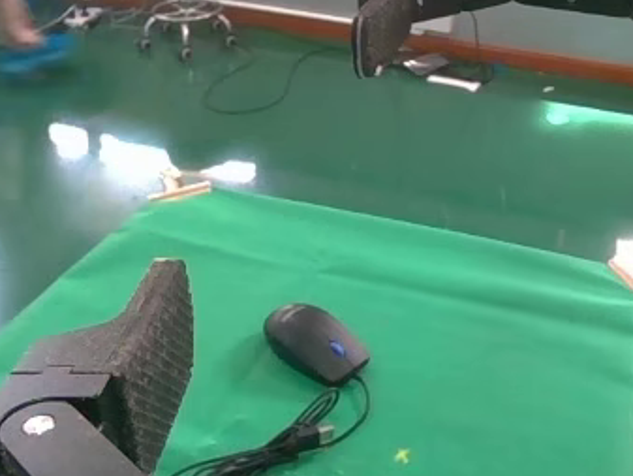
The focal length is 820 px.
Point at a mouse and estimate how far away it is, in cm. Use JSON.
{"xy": [312, 341], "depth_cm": 71.0}
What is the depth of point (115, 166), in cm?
264.2
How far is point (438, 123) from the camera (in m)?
2.941
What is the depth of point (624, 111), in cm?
303.5
